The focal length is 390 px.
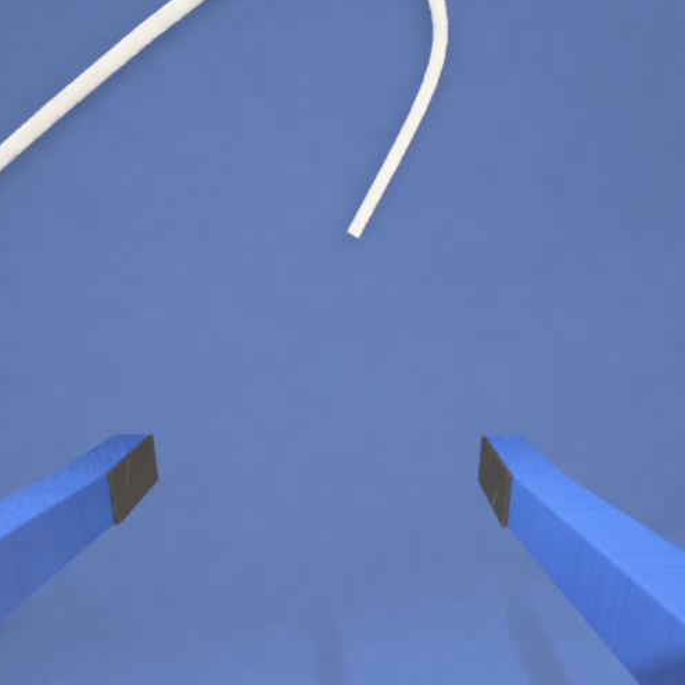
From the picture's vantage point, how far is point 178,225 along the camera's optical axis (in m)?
0.170

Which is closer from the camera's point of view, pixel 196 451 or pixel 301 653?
pixel 196 451

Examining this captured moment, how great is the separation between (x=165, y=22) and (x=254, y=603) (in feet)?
0.891

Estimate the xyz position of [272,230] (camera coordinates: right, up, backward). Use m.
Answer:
(-0.031, 0.049, -0.171)

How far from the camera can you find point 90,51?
0.156 metres

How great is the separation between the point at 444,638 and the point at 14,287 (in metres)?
0.282

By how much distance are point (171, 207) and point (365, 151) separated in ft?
0.283

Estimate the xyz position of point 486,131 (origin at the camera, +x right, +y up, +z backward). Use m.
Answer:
(0.061, 0.090, -0.164)

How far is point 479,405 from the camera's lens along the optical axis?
0.190m

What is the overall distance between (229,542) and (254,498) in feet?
0.095

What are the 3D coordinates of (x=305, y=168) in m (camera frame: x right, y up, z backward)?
(-0.015, 0.074, -0.166)

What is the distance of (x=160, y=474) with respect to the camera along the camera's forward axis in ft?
0.640

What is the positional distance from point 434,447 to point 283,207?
135 millimetres

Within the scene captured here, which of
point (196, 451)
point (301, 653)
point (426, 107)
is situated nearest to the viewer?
point (426, 107)

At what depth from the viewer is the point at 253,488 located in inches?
7.78

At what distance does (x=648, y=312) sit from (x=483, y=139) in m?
0.114

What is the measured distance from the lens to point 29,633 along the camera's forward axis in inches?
8.41

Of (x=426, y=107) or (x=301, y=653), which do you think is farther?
(x=301, y=653)

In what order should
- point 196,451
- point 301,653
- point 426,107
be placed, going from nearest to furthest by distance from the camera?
point 426,107 < point 196,451 < point 301,653

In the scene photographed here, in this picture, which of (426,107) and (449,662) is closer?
(426,107)

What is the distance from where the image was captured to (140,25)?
0.492 ft

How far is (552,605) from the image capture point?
0.707 feet

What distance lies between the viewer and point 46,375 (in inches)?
7.23
